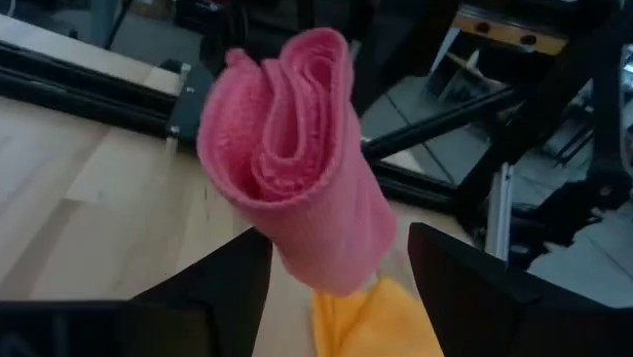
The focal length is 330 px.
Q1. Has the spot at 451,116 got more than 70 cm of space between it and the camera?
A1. no

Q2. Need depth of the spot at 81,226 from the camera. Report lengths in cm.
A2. I'd estimate 24 cm.

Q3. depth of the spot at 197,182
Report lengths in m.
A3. Close to 0.33 m.

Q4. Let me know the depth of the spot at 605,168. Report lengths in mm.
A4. Close to 559 mm.

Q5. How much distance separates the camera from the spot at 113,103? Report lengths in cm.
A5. Around 34 cm.

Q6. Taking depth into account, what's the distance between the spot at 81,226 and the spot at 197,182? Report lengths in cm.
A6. Roughly 11 cm in a straight line.

